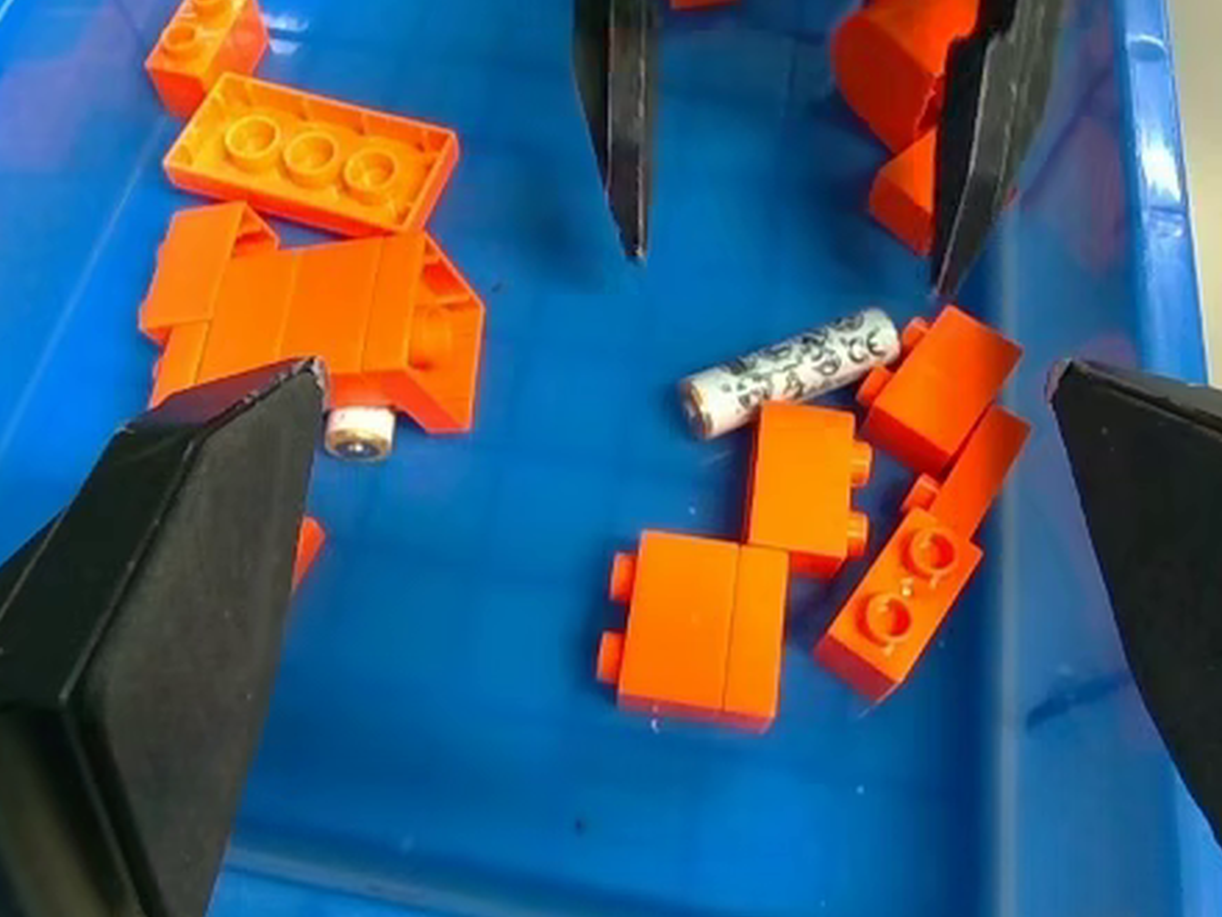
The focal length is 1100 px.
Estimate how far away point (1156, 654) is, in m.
0.084
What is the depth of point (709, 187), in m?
0.251
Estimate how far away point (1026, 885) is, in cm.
17.3
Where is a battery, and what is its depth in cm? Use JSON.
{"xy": [834, 354], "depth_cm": 21.5}
